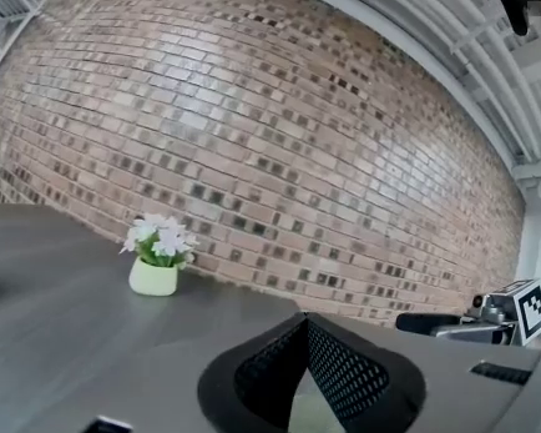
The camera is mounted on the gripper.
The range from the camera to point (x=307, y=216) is 75.3 cm.
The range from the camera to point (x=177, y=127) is 68.9 cm.
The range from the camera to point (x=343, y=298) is 78.2 cm.
